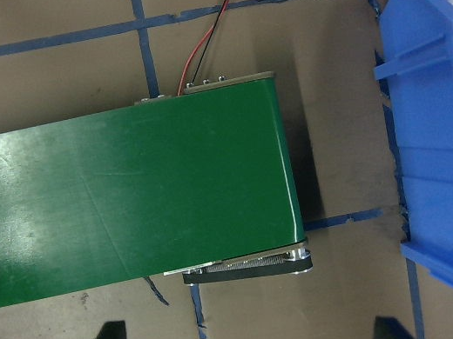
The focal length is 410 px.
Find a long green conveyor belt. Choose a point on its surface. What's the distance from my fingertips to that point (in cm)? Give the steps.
Where the fingertips would meet: pixel (247, 328), depth ≈ 16.0 cm
Long green conveyor belt: pixel (147, 189), depth ≈ 35.6 cm
Ahead = object depth - fingertip depth = 35.6 - 16.0 = 19.6 cm
Right of the fingertips ≈ -7.3 cm
Down from the fingertips ≈ -5.2 cm
Distance = √(ahead² + right² + down²) = √(19.6² + (-7.3)² + (-5.2)²) = 21.6 cm
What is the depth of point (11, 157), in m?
0.348
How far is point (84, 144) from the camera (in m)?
0.349
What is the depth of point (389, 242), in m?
0.444
